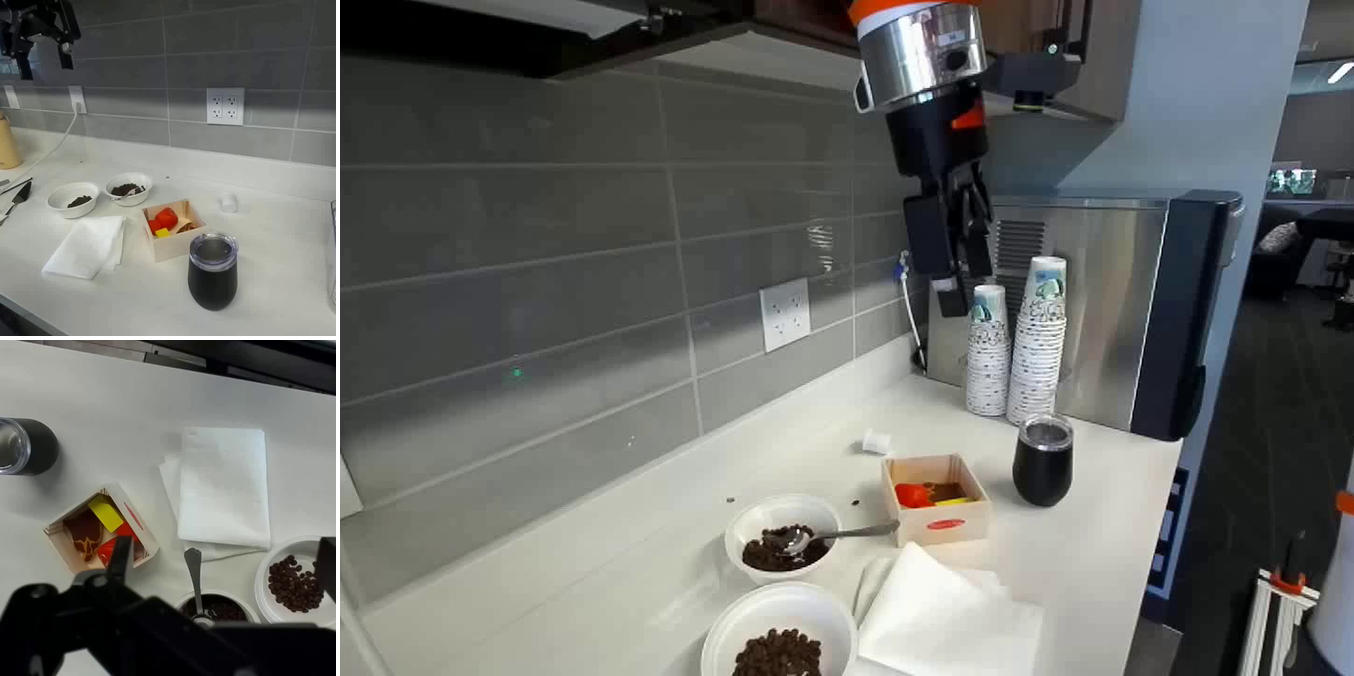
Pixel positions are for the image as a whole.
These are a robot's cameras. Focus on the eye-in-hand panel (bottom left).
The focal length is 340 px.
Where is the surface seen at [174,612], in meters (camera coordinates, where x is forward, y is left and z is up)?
(0.092, -0.002, -0.028)

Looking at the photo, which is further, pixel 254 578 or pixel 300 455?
pixel 254 578

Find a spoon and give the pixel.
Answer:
[195,578]

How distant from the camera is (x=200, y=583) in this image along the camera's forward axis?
1.892 ft

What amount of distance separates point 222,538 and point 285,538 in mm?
100

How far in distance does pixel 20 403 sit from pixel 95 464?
6.50 inches

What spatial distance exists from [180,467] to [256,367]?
7.91 inches

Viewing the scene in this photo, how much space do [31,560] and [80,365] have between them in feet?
1.149

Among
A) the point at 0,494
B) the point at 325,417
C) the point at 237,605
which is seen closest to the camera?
the point at 325,417

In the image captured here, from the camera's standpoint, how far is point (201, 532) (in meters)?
0.552

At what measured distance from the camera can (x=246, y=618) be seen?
0.552 m

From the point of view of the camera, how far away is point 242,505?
21.18 inches

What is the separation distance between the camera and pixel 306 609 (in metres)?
0.552

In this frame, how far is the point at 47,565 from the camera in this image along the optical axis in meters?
0.614

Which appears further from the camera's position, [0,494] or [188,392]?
[0,494]

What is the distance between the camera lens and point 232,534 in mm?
539

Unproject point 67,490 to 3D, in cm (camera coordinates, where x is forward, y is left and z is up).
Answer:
(58.8, 17.3, 3.1)

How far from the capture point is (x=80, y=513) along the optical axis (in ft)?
1.890
